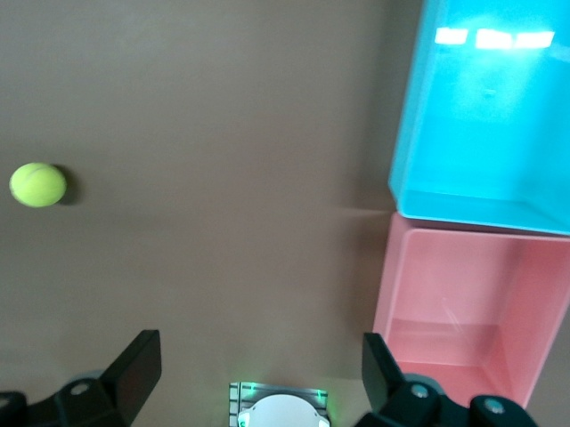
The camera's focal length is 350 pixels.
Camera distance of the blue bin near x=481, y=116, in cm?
49.1
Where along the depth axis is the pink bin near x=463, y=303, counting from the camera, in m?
0.588
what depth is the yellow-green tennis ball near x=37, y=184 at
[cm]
47.5
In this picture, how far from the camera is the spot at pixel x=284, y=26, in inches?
18.3
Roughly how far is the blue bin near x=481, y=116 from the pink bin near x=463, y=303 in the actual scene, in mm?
311
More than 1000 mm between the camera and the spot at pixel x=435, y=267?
no
